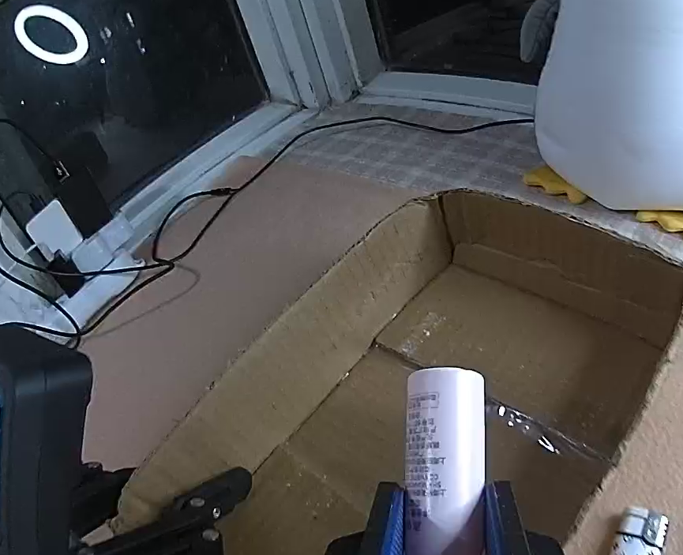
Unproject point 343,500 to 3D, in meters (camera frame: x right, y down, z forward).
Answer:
(-0.002, 0.110, 0.224)

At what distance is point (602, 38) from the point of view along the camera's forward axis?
0.259m

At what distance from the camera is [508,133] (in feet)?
1.487

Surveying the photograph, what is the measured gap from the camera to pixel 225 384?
23.2 centimetres

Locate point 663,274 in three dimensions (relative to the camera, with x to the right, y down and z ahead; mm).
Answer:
(153, -7, 198)

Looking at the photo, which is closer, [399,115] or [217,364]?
[217,364]

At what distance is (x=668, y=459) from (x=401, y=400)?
0.146m

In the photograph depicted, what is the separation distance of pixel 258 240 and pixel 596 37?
0.315 metres

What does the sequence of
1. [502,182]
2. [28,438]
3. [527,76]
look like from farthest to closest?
[527,76] > [502,182] > [28,438]

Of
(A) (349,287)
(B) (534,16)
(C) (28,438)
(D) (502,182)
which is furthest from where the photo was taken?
(D) (502,182)

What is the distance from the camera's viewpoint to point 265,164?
54.8cm

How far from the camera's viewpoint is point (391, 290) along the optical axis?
0.963ft

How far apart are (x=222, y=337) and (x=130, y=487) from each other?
16.2 centimetres

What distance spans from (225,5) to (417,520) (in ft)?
2.088

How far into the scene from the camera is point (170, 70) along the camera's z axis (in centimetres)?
54.3

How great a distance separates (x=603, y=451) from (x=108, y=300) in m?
0.441

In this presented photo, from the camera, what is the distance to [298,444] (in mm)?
260

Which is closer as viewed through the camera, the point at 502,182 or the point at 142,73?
the point at 502,182

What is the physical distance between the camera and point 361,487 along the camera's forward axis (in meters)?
0.226

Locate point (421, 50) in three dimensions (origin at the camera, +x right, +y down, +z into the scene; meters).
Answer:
(0.085, -0.289, 0.563)

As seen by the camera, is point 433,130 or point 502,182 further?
point 433,130

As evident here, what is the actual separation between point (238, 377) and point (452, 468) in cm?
15.2

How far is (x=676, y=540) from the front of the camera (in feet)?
0.506
